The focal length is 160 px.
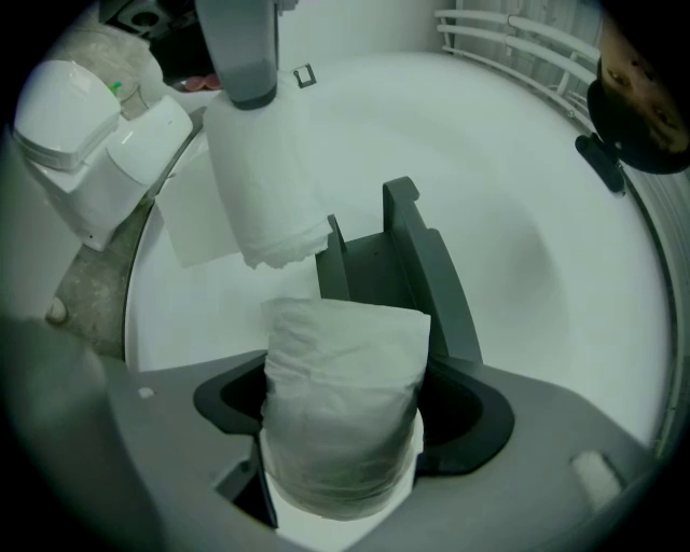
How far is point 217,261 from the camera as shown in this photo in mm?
244

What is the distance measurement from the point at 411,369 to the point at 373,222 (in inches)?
7.44

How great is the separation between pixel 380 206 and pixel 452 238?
0.108m

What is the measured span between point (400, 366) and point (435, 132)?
42.7 cm

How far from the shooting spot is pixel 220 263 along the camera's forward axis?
0.793ft

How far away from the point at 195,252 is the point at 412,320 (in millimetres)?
397

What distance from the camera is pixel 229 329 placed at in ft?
0.682

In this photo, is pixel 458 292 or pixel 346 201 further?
pixel 346 201

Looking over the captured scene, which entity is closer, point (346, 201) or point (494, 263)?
point (494, 263)

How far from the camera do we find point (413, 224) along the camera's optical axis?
0.103 metres

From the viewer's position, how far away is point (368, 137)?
276 mm

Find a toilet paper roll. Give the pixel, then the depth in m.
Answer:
(344,410), 0.051 m

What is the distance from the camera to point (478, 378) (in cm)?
4.6

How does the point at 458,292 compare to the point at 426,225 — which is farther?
the point at 426,225

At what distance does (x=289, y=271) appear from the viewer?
8.47 inches

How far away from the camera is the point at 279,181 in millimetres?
69

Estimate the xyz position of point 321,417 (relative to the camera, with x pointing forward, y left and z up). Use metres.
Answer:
(0.051, 0.010, -0.056)

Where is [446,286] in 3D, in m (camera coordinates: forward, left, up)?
(0.088, -0.059, -0.008)
